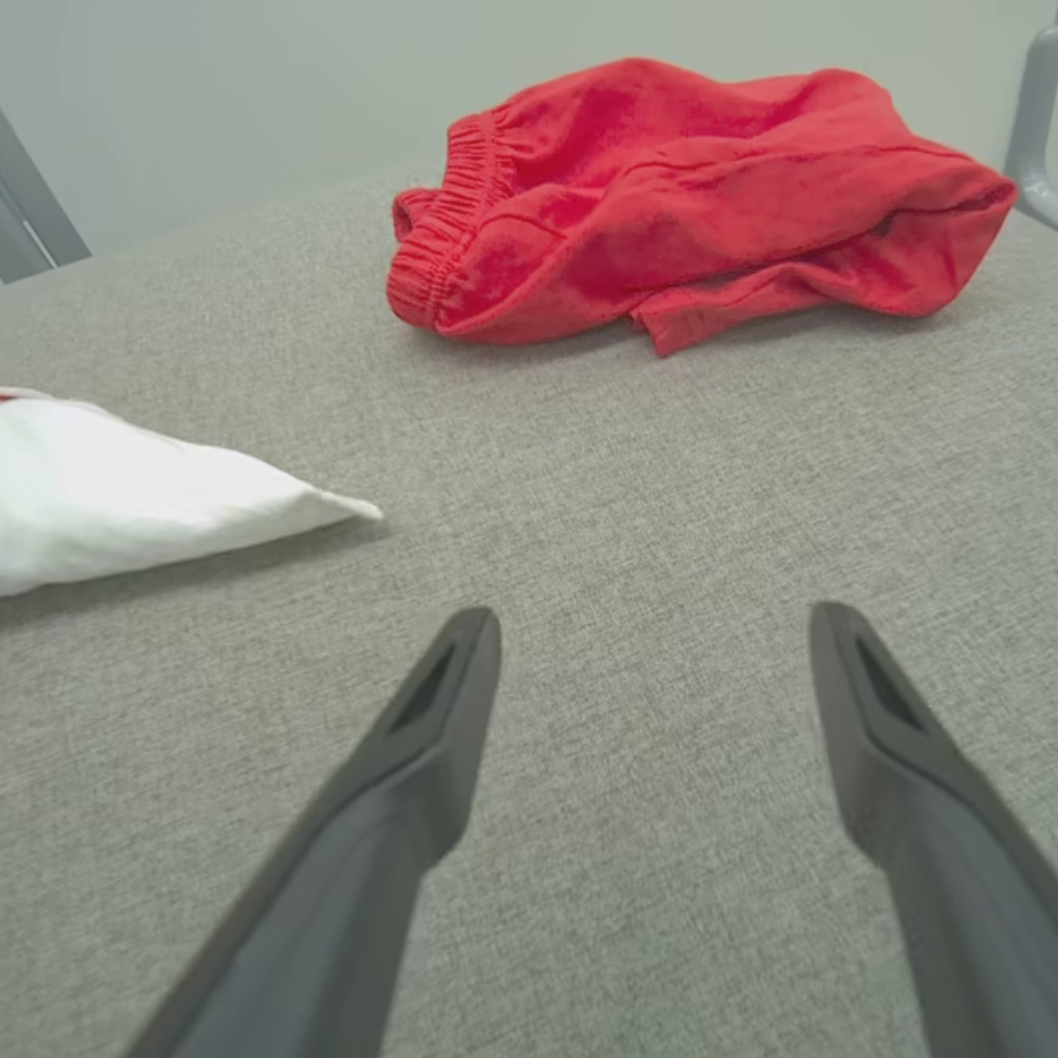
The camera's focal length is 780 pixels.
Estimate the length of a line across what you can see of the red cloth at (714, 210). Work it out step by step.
Physical span ≈ 20.8 cm
Opposite edges: (399, 194), (1000, 225)
Span in pixels = sqrt((1000 - 399)^2 + (225 - 194)^2) = 602 px
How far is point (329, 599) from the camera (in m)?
0.199
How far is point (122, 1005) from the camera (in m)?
0.146
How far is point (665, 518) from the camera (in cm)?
20.7
